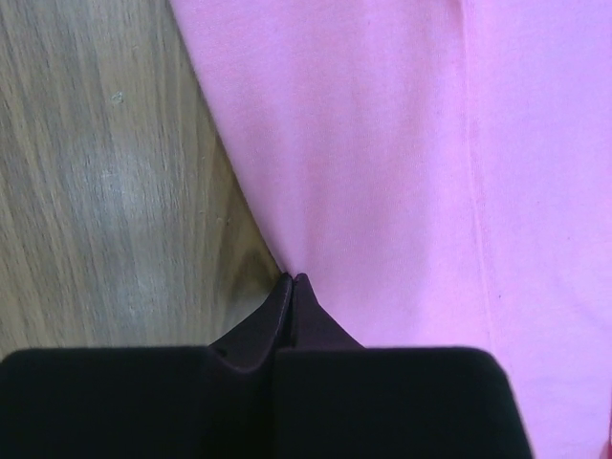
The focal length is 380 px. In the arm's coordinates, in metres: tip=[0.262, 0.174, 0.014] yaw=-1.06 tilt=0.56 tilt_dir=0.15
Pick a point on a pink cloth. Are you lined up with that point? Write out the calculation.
Pink cloth: pixel (419, 145)
Spot straight below the gripper: (292, 278)
Gap right in the picture ≈ 0.050 m
Gap up in the picture ≈ 0.051 m
Picture right, in the arm's axes = (cos(yaw), sin(yaw)) = (cos(-1.06), sin(-1.06)) = (0.489, -0.872)
Picture up, in the arm's axes = (-sin(yaw), cos(yaw)) = (0.872, 0.489)
Move = gap right × picture right + gap up × picture up = 0.050 × (0.489, -0.872) + 0.051 × (0.872, 0.489) = (0.069, -0.019) m
Target = tip + move = (0.262, 0.174) + (0.069, -0.019) = (0.331, 0.155) m
Distance to move = √(0.069² + (-0.019)²) = 0.072 m
Lined up (within 0.02 m)? 0.072 ≥ 0.02, so no
